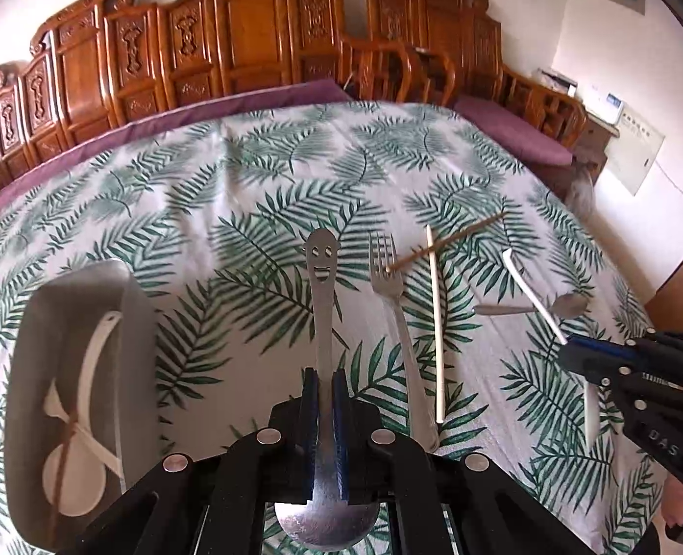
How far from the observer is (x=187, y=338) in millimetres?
204

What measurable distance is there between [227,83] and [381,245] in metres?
1.05

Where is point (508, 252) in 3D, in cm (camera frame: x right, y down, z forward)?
(18.0, -3.0, 29.0)

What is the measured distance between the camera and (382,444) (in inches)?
2.88

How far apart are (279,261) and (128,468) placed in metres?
0.20

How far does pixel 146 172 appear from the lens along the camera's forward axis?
0.36 meters

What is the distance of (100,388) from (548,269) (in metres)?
0.44

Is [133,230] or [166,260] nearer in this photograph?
[166,260]

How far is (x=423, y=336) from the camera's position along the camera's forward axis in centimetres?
22.0

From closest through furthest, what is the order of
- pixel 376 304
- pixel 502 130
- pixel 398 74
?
pixel 376 304, pixel 398 74, pixel 502 130

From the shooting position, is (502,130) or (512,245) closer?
(512,245)

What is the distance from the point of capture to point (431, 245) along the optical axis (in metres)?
0.28

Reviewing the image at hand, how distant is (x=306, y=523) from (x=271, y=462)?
0.169 feet

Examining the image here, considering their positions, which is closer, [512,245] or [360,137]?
[512,245]

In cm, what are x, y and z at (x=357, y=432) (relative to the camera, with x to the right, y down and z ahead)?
(0.5, 4.6, 8.2)

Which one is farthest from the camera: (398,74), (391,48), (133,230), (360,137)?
(398,74)

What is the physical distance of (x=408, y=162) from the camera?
39.0 cm

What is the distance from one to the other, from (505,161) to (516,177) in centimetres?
5.4

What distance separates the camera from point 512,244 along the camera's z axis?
30.0 centimetres

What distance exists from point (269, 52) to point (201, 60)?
254 millimetres

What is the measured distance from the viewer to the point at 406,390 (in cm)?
19.0

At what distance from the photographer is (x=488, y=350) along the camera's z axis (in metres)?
0.21

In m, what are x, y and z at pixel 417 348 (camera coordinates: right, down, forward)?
(0.056, 0.052, 0.213)
